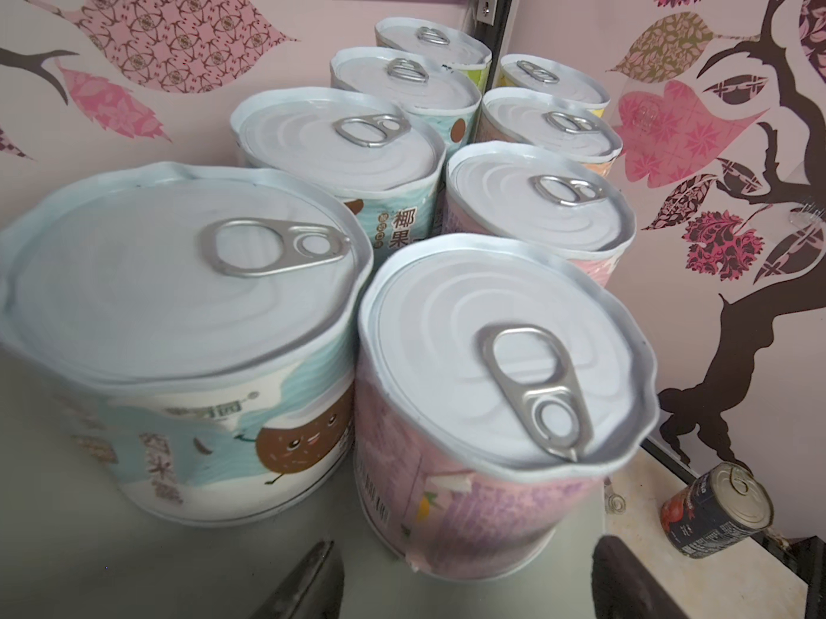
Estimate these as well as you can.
Measured end to end, the dark-labelled can near [715, 512] is approximately 126 mm.
Measured from the camera, the closer of the dark-labelled can near [715, 512] and the pink-labelled end can near [478, 368] is the pink-labelled end can.
From the pink-labelled end can near [478, 368] to the dark-labelled can near [715, 512] it is 501 mm.
